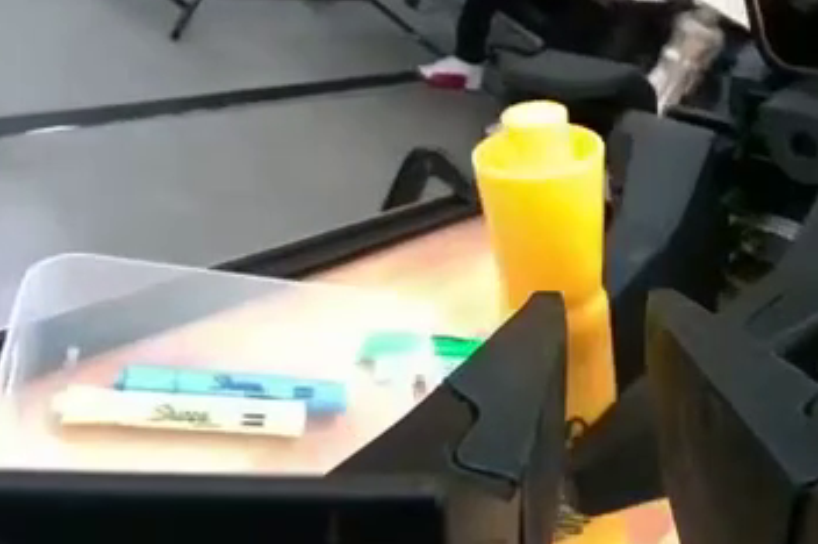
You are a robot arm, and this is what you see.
Question: Which direction, left or right, would the yellow marker at column 542, row 161 need to go to end up on the other side of the blue marker at column 145, row 377 as seen by the camera?
Answer: left

Question: In a frame centered on the blue marker at column 145, row 377 with image x pointing right, is the x coordinate of the yellow marker at column 542, row 161 positive or negative?
Answer: positive

Question: Tearing strips off a print of this image starting at its bottom, which of the yellow marker at column 542, row 161 or the blue marker at column 145, row 377 is torn away first?
Answer: the blue marker

Question: Which statement about distance from the camera is true: the yellow marker at column 542, row 161 is nearer or the blue marker at column 145, row 377 is nearer?
Answer: the yellow marker is nearer

